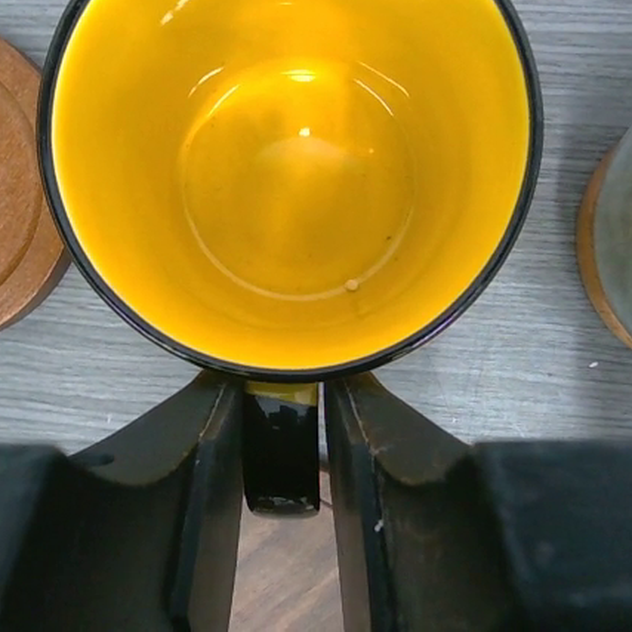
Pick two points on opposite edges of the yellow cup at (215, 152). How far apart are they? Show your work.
True size ≈ 8.6 cm
Edge pixels: (40, 152), (539, 152)
Size in the image = 539 − 40 = 499 px
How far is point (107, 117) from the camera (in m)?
0.110
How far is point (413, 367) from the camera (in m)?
0.195
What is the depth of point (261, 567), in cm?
19.5
